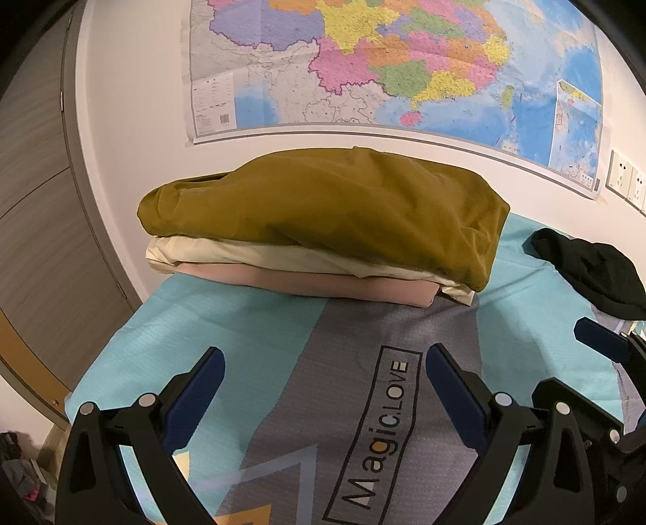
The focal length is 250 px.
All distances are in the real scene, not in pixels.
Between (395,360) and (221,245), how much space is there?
0.681 ft

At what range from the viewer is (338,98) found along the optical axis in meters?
0.356

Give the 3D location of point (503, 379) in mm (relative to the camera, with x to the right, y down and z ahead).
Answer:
(164, 95, 171)

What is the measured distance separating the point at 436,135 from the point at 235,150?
408mm

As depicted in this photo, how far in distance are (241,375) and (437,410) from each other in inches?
6.25

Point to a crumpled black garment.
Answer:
(594, 270)

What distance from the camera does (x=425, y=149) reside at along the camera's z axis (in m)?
0.368

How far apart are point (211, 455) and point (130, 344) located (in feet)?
0.505

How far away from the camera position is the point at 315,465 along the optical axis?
130 mm

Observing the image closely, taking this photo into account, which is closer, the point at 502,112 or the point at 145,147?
the point at 502,112

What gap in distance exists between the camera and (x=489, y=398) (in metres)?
0.063

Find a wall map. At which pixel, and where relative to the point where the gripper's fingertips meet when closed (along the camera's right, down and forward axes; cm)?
(396, 68), offset (11.9, -37.6, 16.1)

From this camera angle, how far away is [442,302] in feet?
0.811

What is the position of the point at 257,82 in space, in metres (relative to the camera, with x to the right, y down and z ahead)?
(-0.128, -0.376, 0.364)

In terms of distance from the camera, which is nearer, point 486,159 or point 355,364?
point 355,364

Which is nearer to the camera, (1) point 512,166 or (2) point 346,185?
(2) point 346,185

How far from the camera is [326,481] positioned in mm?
120

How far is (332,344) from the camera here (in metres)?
0.213

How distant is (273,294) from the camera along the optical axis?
10.40 inches
